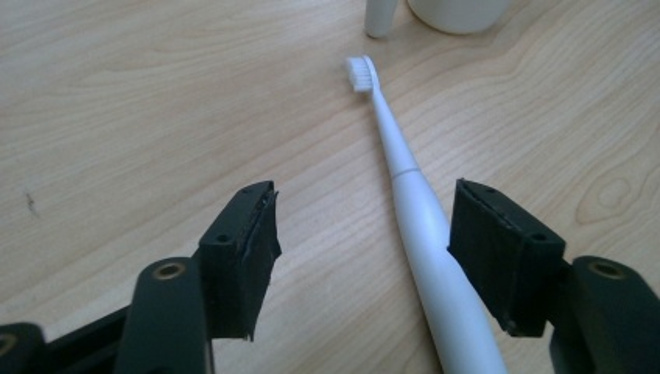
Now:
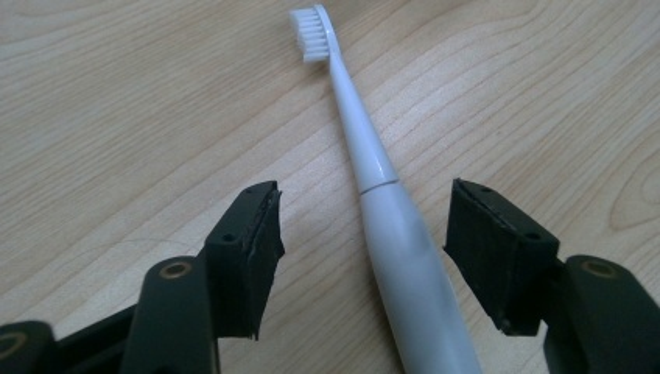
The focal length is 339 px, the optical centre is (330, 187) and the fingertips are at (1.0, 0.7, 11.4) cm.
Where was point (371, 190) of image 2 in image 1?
[400, 175]
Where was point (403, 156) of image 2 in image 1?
[422, 161]
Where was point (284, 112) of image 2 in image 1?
[336, 125]
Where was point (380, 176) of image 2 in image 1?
[407, 167]
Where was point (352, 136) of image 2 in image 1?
[386, 140]
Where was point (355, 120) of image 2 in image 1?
[389, 129]
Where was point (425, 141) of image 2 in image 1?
[437, 152]
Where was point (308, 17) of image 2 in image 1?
[359, 62]
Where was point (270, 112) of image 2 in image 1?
[326, 125]
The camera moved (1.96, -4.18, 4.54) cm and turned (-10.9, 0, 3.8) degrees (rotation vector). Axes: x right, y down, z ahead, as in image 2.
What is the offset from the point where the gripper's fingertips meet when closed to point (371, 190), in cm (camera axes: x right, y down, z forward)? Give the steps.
In image 1: (400, 175)
Lens distortion: small
Corrected for the turn = (400, 175) rotated by (10.9, 0, -3.8) degrees = (399, 104)
Disparity in y = 104 - 190 = -86 px
Pixels from centre = 104 - 187 = -83 px
Depth = (focal length * move down - pixels from centre * move ahead) / disparity = (339 * (-4.18) - (-83) * 4.54) / (-86) = (-1417.02 - (-376.82)) / (-86) = -1040.2 / (-86) = 12.1 cm
Right of the camera = (x - centre x) * depth / focal length = (371 - 330) * 12.1 / 339 = 1.5 cm
Down from the camera = (y - centre y) * depth / focal length = (190 - 187) * 12.1 / 339 = 0.1 cm
From the fingertips = (right, down, depth) - fingertips = (1.5, 0.1, 12.1) - (1.0, 0.7, 11.4) = (0.5, -0.6, 0.7) cm
Between the fingers? maybe
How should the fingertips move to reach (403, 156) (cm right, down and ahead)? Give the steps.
In image 1: (422, 161)
Lens distortion: small
Corrected for the turn = (422, 161) rotated by (10.9, 0, -3.8) degrees = (421, 88)
Disparity in y = 88 - 156 = -68 px
Pixels from centre = 88 - 187 = -99 px
Depth = (focal length * move down - pixels from centre * move ahead) / disparity = (339 * (-4.18) - (-99) * 4.54) / (-68) = (-1417.02 - (-449.46)) / (-68) = -967.56 / (-68) = 14.2 cm
Right of the camera = (x - centre x) * depth / focal length = (403 - 330) * 14.2 / 339 = 3.1 cm
Down from the camera = (y - centre y) * depth / focal length = (156 - 187) * 14.2 / 339 = -1.3 cm
From the fingertips = (right, down, depth) - fingertips = (3.1, -1.3, 14.2) - (1.0, 0.7, 11.4) = (2.1, -2.0, 2.8) cm
Between the fingers? no
